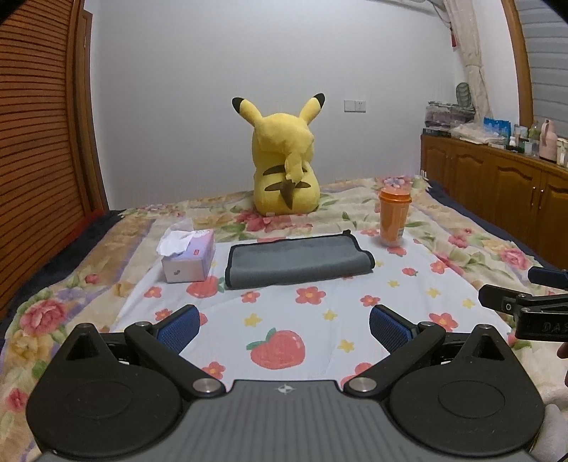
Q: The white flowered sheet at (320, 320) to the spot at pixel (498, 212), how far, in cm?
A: 143.3 centimeters.
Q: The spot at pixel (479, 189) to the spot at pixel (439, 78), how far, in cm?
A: 108.4 centimeters.
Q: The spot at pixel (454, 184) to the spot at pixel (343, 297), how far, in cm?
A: 161.4 centimeters.
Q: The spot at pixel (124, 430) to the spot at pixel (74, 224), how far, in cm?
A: 101.4 centimeters.
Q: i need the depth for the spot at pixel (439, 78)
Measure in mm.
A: 1592 millimeters.
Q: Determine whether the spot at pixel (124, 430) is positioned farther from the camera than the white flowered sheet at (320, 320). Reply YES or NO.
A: NO.
